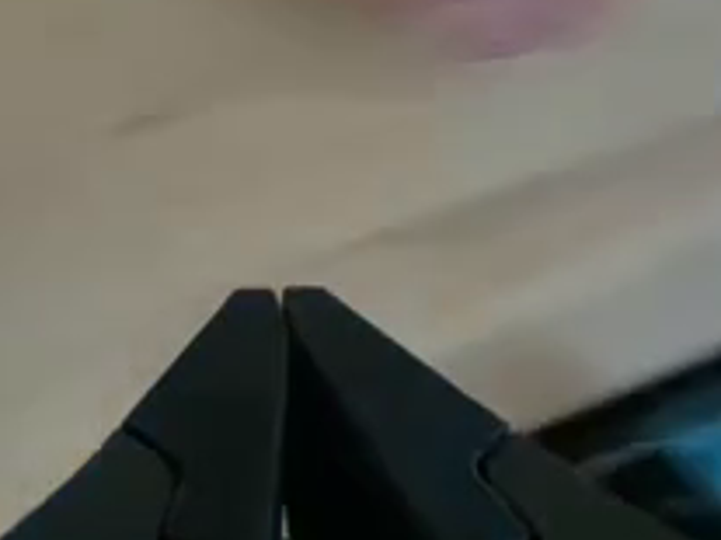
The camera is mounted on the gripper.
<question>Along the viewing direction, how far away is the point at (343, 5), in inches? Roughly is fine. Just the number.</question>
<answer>10</answer>
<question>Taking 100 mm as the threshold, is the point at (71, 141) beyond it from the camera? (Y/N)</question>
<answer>Y</answer>
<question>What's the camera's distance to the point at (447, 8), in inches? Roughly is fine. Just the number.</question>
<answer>10</answer>
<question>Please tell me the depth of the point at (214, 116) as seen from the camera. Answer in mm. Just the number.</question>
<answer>246</answer>
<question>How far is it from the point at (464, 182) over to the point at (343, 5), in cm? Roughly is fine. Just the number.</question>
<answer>7</answer>
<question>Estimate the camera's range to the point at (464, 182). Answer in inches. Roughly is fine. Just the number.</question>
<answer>12</answer>
